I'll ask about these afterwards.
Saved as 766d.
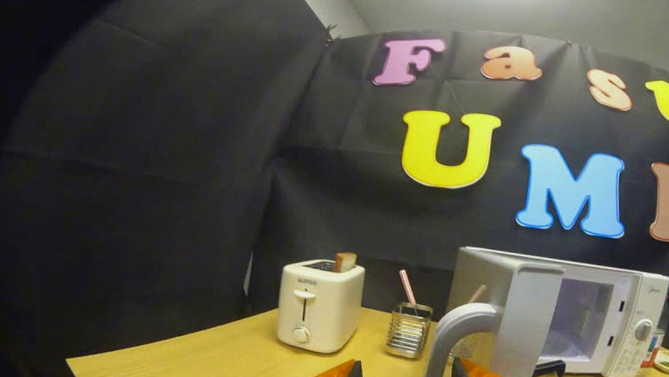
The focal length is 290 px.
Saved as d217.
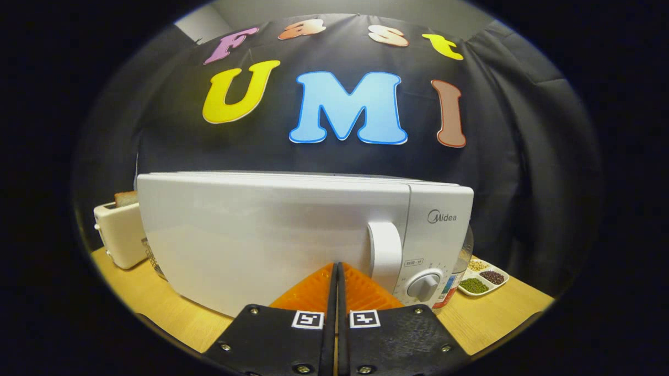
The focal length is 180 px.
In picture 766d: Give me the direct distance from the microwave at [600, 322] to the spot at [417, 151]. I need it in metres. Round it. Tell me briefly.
Looks like 0.72 m.
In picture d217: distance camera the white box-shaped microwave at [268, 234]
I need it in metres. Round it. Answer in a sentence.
The camera is 0.13 m from the white box-shaped microwave at [268, 234].
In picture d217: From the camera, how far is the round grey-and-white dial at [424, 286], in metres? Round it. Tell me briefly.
Depth: 0.13 m.
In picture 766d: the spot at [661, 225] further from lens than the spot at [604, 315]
yes
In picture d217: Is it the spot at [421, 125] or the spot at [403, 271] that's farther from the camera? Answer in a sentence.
That would be the spot at [421, 125].
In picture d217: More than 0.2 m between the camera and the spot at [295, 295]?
no
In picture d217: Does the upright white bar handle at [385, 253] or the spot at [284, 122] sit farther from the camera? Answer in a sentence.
The farther one is the spot at [284, 122].
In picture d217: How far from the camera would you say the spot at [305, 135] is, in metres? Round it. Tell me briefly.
Around 0.48 m.
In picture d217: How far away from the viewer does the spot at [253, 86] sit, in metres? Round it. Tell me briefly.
Depth: 0.48 m.
